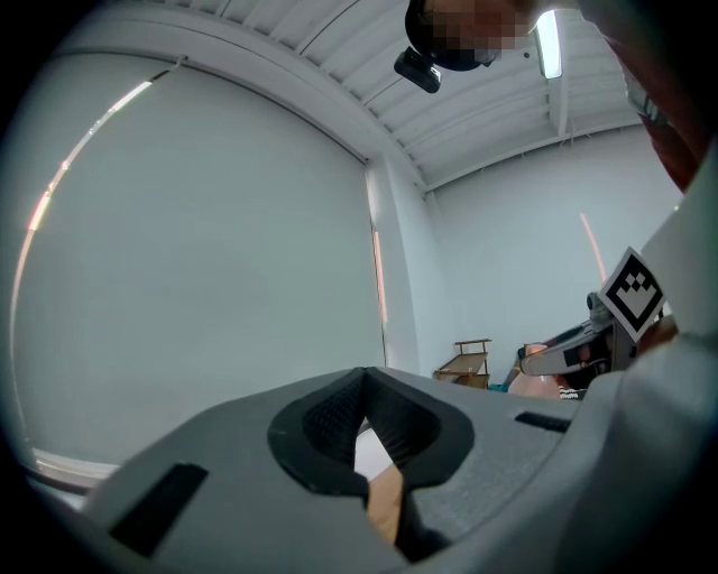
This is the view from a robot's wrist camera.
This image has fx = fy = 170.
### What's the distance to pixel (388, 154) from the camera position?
144.3 centimeters

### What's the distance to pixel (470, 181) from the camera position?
178.2 centimeters

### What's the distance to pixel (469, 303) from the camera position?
170.7 centimeters

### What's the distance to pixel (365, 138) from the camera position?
125.9 centimeters

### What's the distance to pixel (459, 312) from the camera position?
175.7 centimeters

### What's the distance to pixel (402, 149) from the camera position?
156.0 centimeters

